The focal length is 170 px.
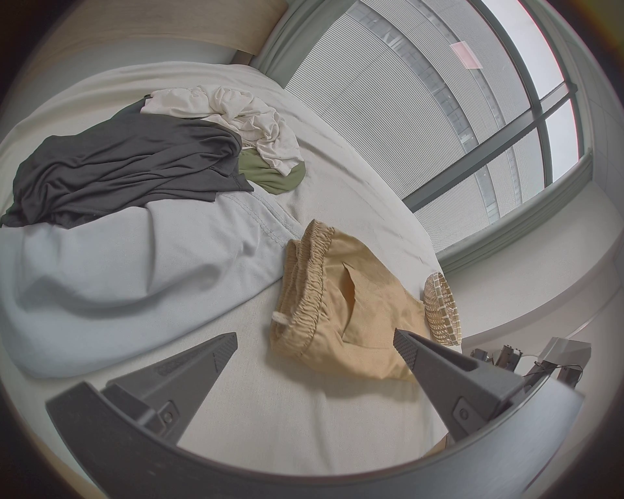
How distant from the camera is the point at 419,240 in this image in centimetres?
91.5

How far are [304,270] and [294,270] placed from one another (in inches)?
0.59

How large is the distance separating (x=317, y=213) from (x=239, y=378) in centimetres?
30.1

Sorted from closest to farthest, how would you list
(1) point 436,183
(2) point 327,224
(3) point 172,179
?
1. (3) point 172,179
2. (2) point 327,224
3. (1) point 436,183

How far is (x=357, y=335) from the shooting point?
0.20 meters

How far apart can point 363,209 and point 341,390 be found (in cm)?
46.6

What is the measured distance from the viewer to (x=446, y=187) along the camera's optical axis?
107.5 cm

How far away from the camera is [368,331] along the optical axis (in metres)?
0.21

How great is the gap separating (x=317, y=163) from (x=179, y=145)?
36.3 cm

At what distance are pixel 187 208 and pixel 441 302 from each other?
0.61 m

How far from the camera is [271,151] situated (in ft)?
0.94

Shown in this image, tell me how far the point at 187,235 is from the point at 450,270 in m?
2.20

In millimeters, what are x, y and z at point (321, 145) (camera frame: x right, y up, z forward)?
(36, 366, 531)

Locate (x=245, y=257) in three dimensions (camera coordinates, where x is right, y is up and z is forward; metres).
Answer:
(-0.077, -0.009, 0.190)

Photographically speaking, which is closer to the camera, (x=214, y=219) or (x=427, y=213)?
(x=214, y=219)

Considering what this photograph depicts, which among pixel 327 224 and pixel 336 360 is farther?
pixel 327 224

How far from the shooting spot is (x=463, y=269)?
149.0cm

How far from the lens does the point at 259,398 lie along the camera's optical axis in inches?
5.18

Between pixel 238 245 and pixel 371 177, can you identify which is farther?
pixel 371 177

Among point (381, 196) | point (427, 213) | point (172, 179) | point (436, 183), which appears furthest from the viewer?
point (427, 213)

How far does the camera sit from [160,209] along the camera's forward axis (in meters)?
0.12

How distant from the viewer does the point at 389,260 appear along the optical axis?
0.46 metres

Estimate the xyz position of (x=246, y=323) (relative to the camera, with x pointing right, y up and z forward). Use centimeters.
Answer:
(-7.0, -7.9, 16.5)
